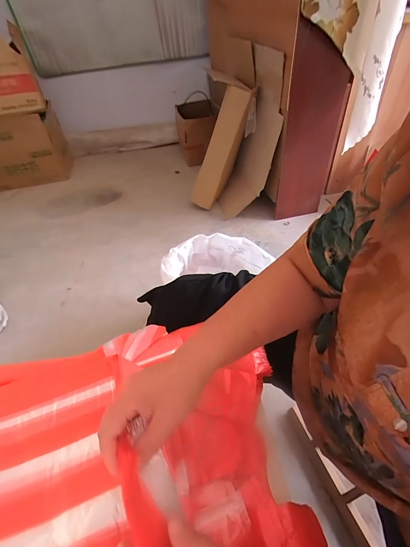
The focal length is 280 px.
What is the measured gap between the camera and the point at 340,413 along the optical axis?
1.232 ft

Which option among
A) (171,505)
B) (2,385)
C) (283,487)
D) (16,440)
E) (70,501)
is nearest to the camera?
(171,505)

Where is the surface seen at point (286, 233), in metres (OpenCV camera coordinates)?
(0.398, -0.196, 1.381)

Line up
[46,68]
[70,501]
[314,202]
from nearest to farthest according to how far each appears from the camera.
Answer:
[70,501]
[314,202]
[46,68]

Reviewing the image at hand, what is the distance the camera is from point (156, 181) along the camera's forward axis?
6.048 ft

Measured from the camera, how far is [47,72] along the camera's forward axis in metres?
1.848

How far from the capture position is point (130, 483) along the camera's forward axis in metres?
0.265

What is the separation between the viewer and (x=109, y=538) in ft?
0.994

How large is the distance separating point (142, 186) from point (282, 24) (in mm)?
1101

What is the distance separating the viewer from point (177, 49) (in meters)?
1.539

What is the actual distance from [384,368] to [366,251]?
10.6 centimetres

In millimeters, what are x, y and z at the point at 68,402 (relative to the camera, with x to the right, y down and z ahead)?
(-199, 189, 415)

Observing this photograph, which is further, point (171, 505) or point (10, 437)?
point (10, 437)

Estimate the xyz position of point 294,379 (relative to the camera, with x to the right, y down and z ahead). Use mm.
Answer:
(160, 190, 510)

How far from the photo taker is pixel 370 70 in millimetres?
855

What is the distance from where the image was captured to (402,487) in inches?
12.60

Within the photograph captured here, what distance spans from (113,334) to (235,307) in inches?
30.17

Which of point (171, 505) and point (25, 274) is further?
point (25, 274)

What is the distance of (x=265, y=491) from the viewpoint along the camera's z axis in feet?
1.161

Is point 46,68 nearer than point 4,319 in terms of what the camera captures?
No

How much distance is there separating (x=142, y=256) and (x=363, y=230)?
1.154 m

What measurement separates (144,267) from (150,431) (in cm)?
104.6

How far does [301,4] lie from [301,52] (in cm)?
11.2
